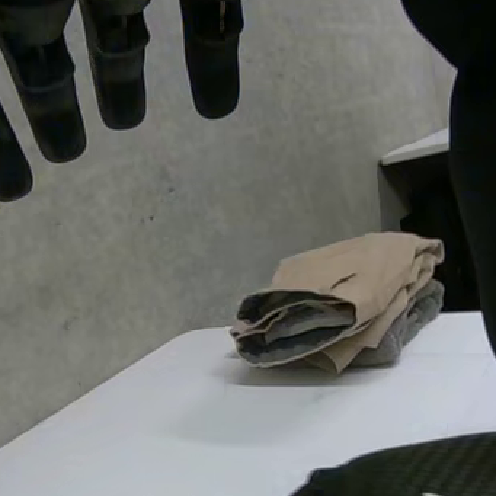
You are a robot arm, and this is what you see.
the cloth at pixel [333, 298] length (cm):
23.8
